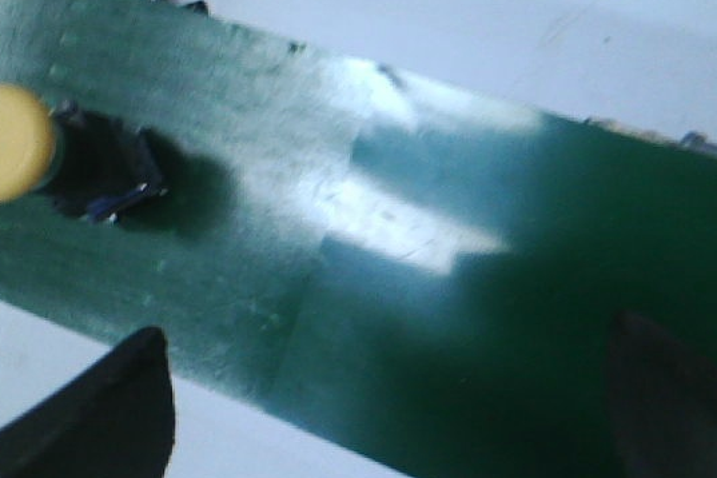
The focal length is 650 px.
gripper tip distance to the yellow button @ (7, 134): 6 inches
